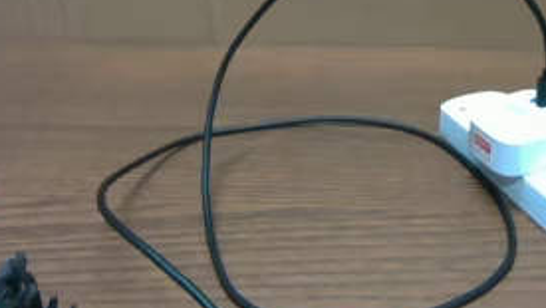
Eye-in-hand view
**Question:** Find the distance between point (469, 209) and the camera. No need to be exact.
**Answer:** It's roughly 40 cm from the lens.

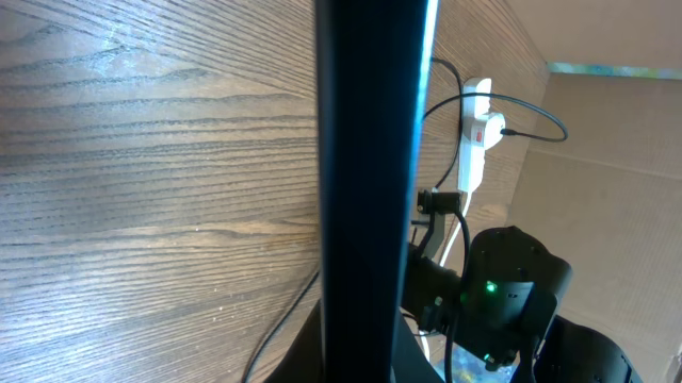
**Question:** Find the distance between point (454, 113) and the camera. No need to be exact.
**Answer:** It's roughly 56 cm from the lens.

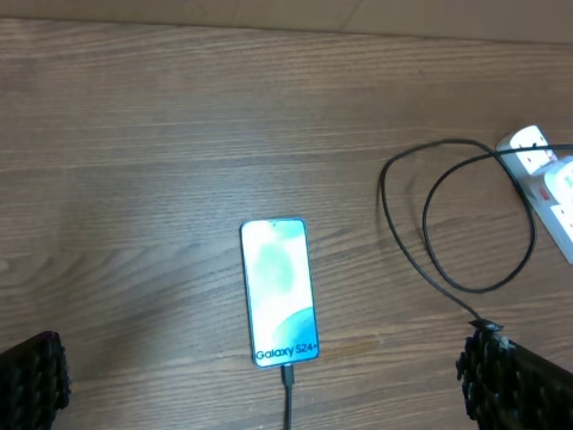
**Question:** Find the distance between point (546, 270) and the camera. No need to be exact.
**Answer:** It's roughly 57 cm from the lens.

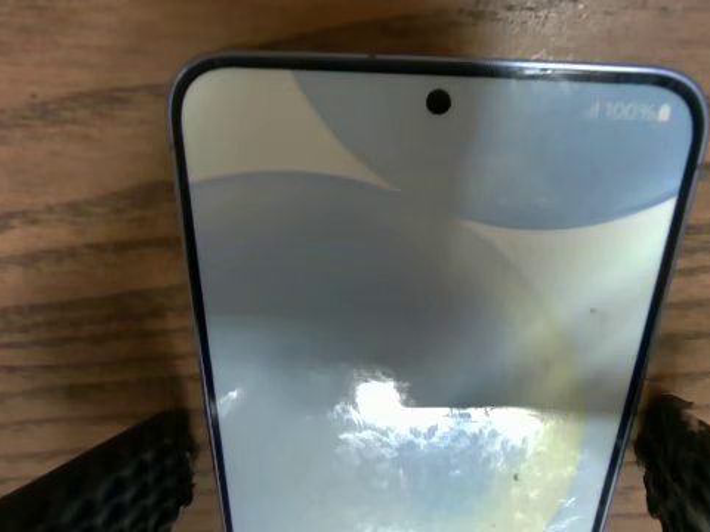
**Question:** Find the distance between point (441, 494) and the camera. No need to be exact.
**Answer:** It's roughly 9 cm from the lens.

